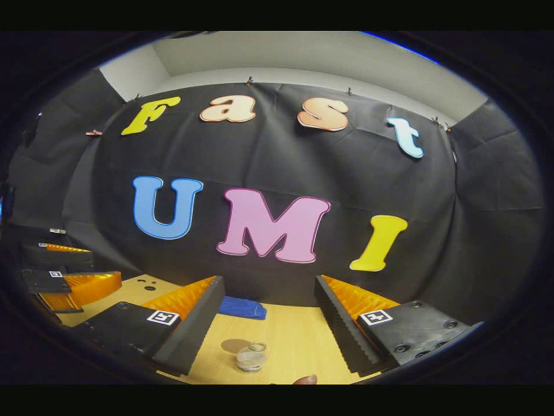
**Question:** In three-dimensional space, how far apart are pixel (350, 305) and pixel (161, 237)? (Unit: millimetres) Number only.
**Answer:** 734

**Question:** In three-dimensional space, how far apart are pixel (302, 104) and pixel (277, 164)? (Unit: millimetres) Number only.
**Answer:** 321

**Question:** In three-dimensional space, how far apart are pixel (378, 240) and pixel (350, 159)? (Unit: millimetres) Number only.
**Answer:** 365

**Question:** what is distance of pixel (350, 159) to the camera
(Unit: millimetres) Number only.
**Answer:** 559

